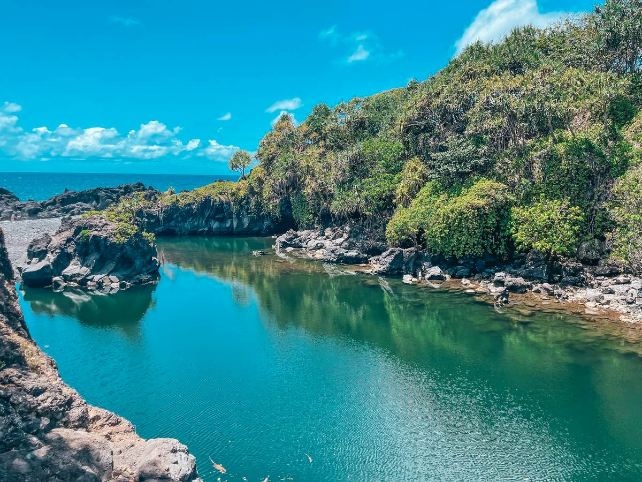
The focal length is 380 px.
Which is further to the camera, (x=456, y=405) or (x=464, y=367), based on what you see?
(x=464, y=367)

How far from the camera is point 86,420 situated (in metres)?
14.2

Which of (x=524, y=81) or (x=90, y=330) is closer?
(x=90, y=330)

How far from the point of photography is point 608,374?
26.1 metres

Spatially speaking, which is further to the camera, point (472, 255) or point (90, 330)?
point (472, 255)

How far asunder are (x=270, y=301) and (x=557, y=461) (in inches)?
1267

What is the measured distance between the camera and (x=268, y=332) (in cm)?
3569

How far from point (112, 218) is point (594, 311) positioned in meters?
57.8

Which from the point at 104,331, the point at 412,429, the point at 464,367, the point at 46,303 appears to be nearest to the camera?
the point at 412,429

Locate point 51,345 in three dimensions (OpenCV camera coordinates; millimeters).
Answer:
(-23520, 9086, 33406)

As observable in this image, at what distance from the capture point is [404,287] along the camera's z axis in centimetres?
4734

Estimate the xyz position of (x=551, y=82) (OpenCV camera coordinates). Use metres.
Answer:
(26.85, -18.45, 44.50)

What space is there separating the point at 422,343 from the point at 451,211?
61.8 feet

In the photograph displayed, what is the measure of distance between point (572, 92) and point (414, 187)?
815 inches

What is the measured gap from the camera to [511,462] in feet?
60.0

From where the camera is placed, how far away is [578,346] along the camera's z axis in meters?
30.0

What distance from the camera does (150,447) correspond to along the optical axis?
1395 centimetres

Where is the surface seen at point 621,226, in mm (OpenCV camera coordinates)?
(29177, -1426, 37094)

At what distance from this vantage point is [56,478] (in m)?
11.2

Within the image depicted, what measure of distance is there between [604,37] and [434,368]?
4546 cm

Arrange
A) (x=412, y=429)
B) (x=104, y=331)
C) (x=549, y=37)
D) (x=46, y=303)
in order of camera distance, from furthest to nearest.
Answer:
(x=549, y=37) → (x=46, y=303) → (x=104, y=331) → (x=412, y=429)

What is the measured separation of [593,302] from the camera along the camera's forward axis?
37.2m

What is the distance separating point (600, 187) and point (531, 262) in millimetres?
10332
